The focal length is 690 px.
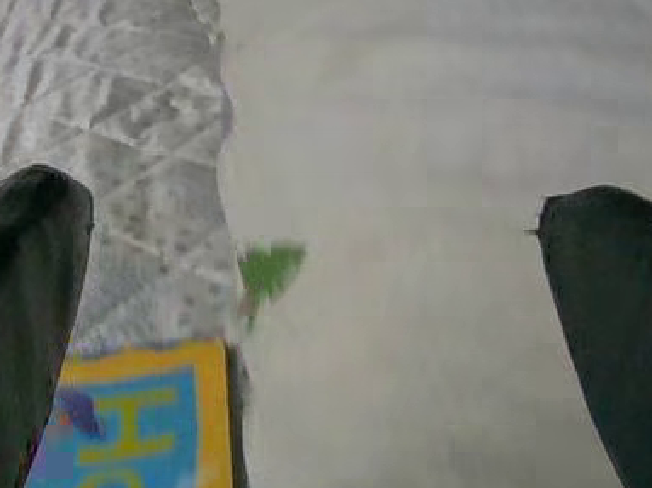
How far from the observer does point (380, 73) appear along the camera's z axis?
28.5 cm

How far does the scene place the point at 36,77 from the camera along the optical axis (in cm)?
68.5

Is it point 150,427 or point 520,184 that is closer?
point 520,184

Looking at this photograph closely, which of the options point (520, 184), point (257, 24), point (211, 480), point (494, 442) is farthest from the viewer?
point (257, 24)

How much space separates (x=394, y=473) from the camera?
200 millimetres

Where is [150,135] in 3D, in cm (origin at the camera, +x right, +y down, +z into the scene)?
(-14.7, -9.1, 56.6)

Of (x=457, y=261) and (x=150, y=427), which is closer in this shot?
(x=457, y=261)

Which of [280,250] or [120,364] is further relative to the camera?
[120,364]

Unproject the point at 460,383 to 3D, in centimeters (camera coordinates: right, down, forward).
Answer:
(3.6, 3.7, 19.7)

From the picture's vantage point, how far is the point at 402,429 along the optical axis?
20.1 cm

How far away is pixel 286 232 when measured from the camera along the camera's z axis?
0.27 m

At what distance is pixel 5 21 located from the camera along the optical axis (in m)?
0.83

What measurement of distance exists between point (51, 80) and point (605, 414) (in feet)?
2.25

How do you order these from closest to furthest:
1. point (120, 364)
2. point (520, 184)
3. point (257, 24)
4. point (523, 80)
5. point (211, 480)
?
point (520, 184) → point (523, 80) → point (211, 480) → point (120, 364) → point (257, 24)

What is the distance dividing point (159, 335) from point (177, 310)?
0.82 inches

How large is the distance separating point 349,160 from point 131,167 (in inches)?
12.11

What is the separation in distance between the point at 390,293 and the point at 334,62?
138 mm

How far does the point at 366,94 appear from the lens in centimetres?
28.3

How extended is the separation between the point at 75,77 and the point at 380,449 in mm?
588

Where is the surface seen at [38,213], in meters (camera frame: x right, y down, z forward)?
(-0.034, -0.004, 0.080)

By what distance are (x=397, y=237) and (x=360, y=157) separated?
4.7 cm

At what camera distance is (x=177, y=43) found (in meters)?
0.71

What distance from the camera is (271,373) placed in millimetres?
246
